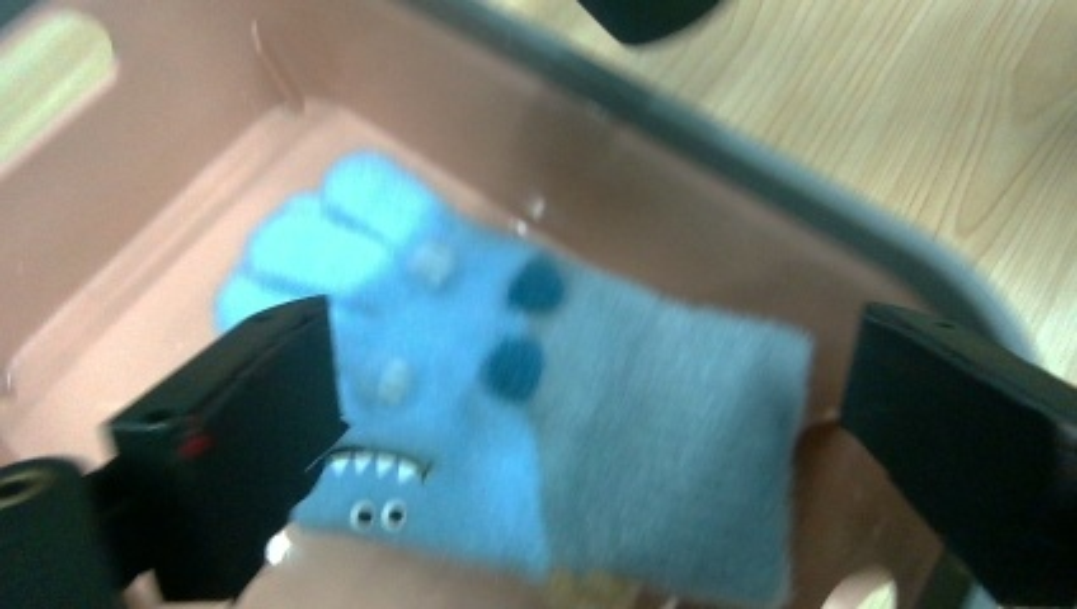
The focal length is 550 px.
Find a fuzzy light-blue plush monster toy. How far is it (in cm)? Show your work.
Position in the image: (570, 407)
Endpoints: (218, 310), (791, 445)
Size in pixels = √((791 − 218)² + (445 − 310)²) = 589 px
Physical size ≈ 12.4 cm
Depth = focal length × physical size / size in pixels = 550 × 12.4 / 589 = 11.6 cm
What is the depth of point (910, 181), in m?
0.205
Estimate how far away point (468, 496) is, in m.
0.113
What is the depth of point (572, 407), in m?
0.116
